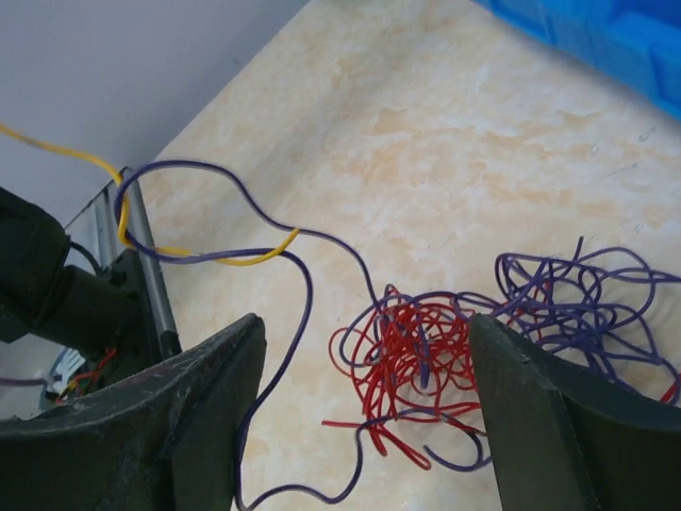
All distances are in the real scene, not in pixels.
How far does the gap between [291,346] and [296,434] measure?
0.193 ft

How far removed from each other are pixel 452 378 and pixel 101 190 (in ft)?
2.02

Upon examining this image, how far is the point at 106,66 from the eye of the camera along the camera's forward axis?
0.60 meters

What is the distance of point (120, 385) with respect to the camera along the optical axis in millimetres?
89

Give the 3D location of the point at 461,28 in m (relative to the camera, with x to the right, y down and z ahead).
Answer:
(0.101, -0.189, 0.374)

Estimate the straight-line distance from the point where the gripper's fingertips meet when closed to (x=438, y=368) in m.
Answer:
0.10

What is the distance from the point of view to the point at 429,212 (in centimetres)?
29.1

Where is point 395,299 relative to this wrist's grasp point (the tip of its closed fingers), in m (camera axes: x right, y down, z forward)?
(0.023, 0.004, 0.119)

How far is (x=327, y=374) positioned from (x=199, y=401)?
183 millimetres

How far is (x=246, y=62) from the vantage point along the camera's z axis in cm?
66.0

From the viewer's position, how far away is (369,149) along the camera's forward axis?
36.1cm

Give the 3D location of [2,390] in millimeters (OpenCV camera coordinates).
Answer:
(-354, 142, 512)

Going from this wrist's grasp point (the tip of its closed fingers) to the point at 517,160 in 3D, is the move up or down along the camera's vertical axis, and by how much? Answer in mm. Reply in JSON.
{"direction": "up", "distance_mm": 79}

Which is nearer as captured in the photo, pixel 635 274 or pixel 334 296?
pixel 635 274

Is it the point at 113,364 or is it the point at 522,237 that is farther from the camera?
the point at 113,364

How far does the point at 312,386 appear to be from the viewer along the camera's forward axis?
0.28 metres

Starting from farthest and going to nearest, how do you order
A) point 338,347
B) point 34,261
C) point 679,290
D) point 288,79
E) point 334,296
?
point 288,79, point 34,261, point 334,296, point 338,347, point 679,290

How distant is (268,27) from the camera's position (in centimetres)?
64.6

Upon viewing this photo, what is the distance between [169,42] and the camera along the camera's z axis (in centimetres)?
61.0

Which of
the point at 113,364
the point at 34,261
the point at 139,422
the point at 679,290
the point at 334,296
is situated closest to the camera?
the point at 139,422

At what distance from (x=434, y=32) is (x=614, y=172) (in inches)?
9.16

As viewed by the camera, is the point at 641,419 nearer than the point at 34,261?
Yes

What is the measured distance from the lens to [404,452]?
0.22 m

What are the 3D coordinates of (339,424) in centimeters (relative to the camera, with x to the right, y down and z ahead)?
(0.0, 9.2, 25.1)

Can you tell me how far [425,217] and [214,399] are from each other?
21.1 centimetres

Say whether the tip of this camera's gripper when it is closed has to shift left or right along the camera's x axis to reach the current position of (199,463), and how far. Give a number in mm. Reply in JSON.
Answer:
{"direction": "left", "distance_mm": 38}
